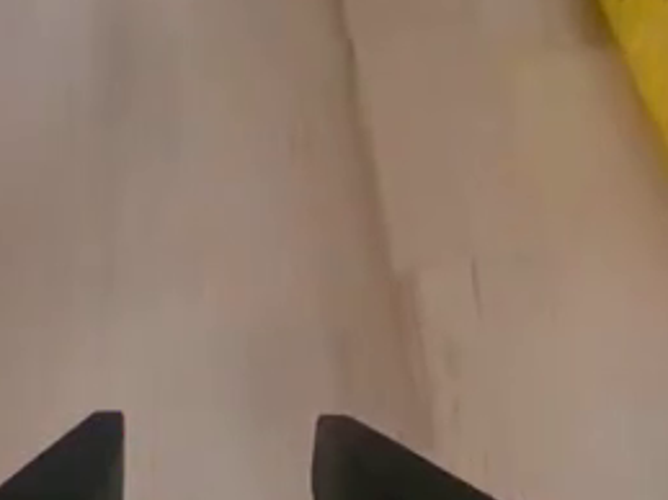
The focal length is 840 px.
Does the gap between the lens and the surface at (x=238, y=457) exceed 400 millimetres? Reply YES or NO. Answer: NO
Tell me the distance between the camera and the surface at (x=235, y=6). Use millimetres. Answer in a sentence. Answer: The distance from the camera to the surface at (x=235, y=6) is 262 millimetres.
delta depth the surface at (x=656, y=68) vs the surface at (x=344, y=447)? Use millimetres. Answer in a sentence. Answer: The depth of the surface at (x=656, y=68) exceeds that of the surface at (x=344, y=447) by 161 millimetres.
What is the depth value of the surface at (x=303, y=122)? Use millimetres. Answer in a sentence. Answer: In camera coordinates, the surface at (x=303, y=122) has a depth of 249 millimetres.
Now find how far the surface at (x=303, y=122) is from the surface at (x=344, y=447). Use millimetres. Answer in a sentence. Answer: The distance separating the surface at (x=344, y=447) and the surface at (x=303, y=122) is roughly 165 millimetres.
